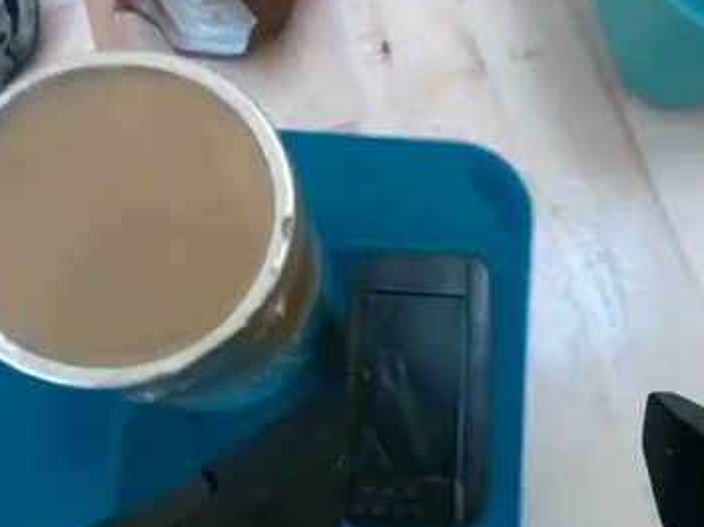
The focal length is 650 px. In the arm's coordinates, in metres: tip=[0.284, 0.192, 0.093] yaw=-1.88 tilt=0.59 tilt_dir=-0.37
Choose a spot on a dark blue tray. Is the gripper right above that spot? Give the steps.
Dark blue tray: at (489, 214)
Spot straight below the gripper: (488, 423)
Error right in the image ~ 0.005 m
Error up in the image ~ 0.057 m
Image right, in the arm's axes = (cos(yaw), sin(yaw)) = (cos(-1.88), sin(-1.88)) = (-0.304, -0.953)
Image up, in the arm's axes = (-sin(yaw), cos(yaw)) = (0.953, -0.304)
Move = error right * image right + error up * image up = 0.005 * (-0.304, -0.953) + 0.057 * (0.953, -0.304) = (0.053, -0.022) m
Goal = tip + move = (0.284, 0.192) + (0.053, -0.022) = (0.337, 0.170) m
Length of the move = sqrt(0.053**2 + (-0.022)**2) = 0.057 m
Lined up (within 0.02 m)? 0.057 >= 0.02, so no
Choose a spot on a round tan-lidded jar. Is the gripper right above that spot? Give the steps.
Round tan-lidded jar: at (112, 214)
Spot straight below the gripper: (488, 423)
Error right in the image ~ -0.065 m
Error up in the image ~ 0.032 m
Image right, in the arm's axes = (cos(yaw), sin(yaw)) = (cos(-1.88), sin(-1.88)) = (-0.304, -0.953)
Image up, in the arm's axes = (-sin(yaw), cos(yaw)) = (0.953, -0.304)
Move = error right * image right + error up * image up = -0.065 * (-0.304, -0.953) + 0.032 * (0.953, -0.304) = (0.050, 0.052) m
Goal = tip + move = (0.284, 0.192) + (0.050, 0.052) = (0.334, 0.244) m
Length of the move = sqrt(0.050**2 + 0.052**2) = 0.072 m
Lined up (within 0.02 m)? 0.072 >= 0.02, so no
